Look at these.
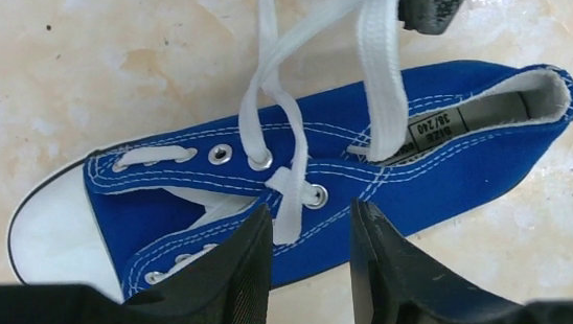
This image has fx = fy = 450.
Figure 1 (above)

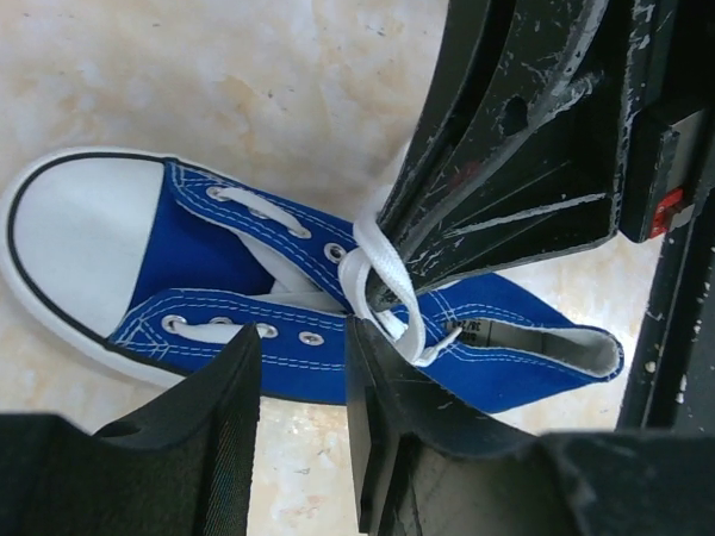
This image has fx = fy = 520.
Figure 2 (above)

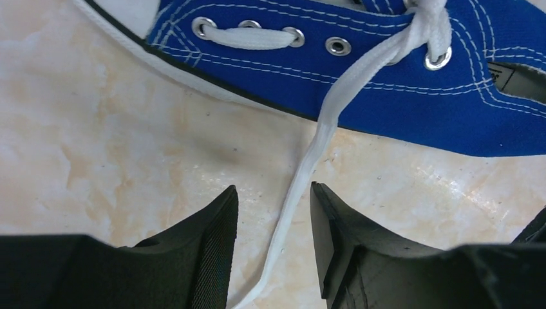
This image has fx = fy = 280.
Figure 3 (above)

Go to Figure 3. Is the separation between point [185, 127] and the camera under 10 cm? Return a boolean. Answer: false
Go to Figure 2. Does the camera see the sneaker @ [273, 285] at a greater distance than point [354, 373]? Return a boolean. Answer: true
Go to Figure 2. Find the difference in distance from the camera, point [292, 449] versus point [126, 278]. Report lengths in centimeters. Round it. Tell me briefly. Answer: Something like 6 cm.
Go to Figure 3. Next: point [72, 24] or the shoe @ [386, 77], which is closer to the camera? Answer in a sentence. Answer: The shoe @ [386, 77] is closest.
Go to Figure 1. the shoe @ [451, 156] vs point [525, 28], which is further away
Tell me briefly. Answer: Looks like point [525, 28].
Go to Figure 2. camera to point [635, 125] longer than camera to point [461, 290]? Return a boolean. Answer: false
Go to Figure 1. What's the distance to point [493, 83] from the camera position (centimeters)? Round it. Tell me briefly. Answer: About 16 cm.
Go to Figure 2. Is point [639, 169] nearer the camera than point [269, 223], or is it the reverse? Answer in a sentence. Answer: That would be point [639, 169].
